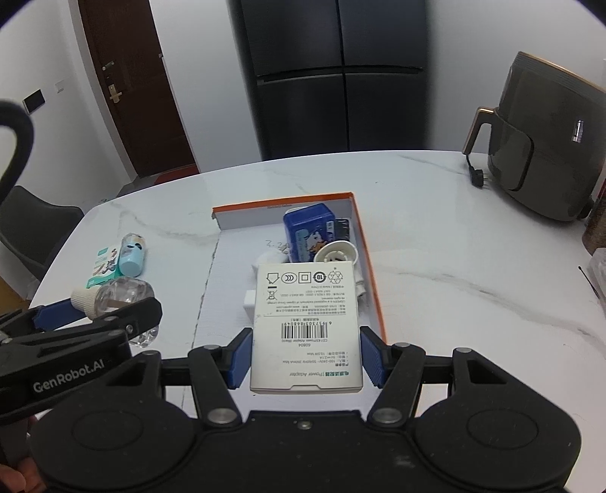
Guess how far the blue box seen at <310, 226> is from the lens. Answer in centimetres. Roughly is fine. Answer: 33 centimetres.
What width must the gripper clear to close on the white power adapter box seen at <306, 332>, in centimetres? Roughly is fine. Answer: I'd say 5 centimetres.
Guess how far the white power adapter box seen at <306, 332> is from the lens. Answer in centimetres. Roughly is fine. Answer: 13 centimetres, roughly.
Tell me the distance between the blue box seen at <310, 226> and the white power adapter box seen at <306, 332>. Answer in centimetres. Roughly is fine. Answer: Roughly 21 centimetres.
